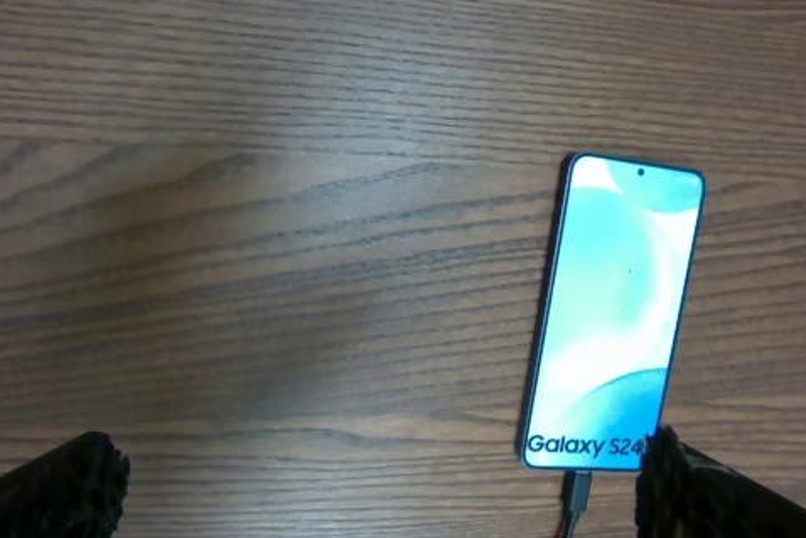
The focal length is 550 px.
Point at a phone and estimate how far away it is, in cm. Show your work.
Location: (624, 235)
Edge pixels: (583, 468), (637, 163)
Size in the image = √((637 - 583)² + (468 - 163)²) = 310 px
True size ≈ 15.6 cm
Depth = focal length · true size / size in the image = 550 · 15.6 / 310 = 27.7 cm
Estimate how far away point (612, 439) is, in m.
0.281
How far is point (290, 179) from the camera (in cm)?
24.0
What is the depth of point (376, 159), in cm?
24.6
